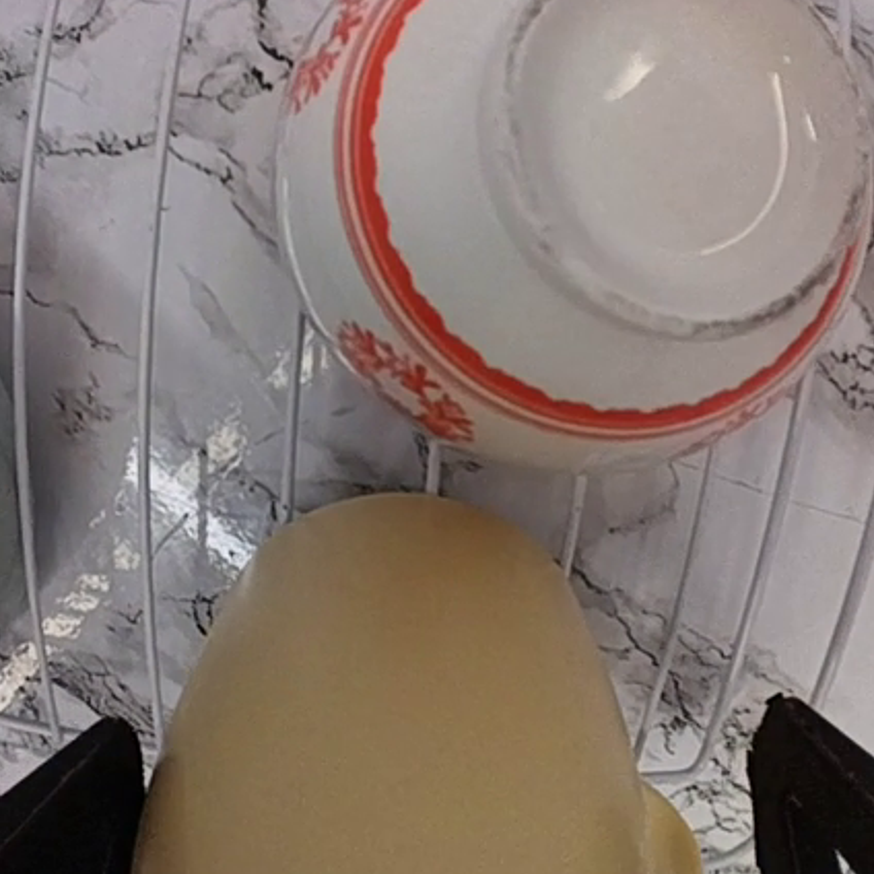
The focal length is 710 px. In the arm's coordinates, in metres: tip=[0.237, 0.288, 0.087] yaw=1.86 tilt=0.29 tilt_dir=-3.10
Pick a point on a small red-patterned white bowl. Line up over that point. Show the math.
Small red-patterned white bowl: pixel (574, 157)
Going straight down, the gripper lands at: (417, 562)
Gap right in the picture ≈ 0.014 m
Gap up in the picture ≈ 0.081 m
Picture right, in the arm's axes = (cos(yaw), sin(yaw)) = (cos(1.86), sin(1.86)) = (-0.285, 0.958)
Picture up, in the arm's axes = (-sin(yaw), cos(yaw)) = (-0.958, -0.285)
Move = gap right * picture right + gap up * picture up = 0.014 * (-0.285, 0.958) + 0.081 * (-0.958, -0.285) = (-0.082, -0.010) m
Target = tip + move = (0.237, 0.288) + (-0.082, -0.010) = (0.155, 0.278) m
Distance to move = sqrt((-0.082)^2 + (-0.010)^2) = 0.083 m
Lined up before moving (within 0.02 m)? 0.083 >= 0.02, so no
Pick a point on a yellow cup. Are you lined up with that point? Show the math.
Yellow cup: pixel (396, 730)
Going straight down, the gripper lands at: (417, 562)
Gap right in the picture ≈ -0.007 m
Gap up in the picture ≈ 0.015 m (as if seen from straight overhead; perspective puts the point's pixel below the landing spot)
Picture right, in the arm's axes = (cos(yaw), sin(yaw)) = (cos(1.86), sin(1.86)) = (-0.285, 0.958)
Picture up, in the arm's axes = (-sin(yaw), cos(yaw)) = (-0.958, -0.285)
Move = gap right * picture right + gap up * picture up = -0.007 * (-0.285, 0.958) + 0.015 * (-0.958, -0.285) = (-0.012, -0.011) m
Target = tip + move = (0.237, 0.288) + (-0.012, -0.011) = (0.225, 0.277) m
Distance to move = sqrt((-0.012)^2 + (-0.011)^2) = 0.016 m
Lined up (within 0.02 m)? 0.016 < 0.02, so yes
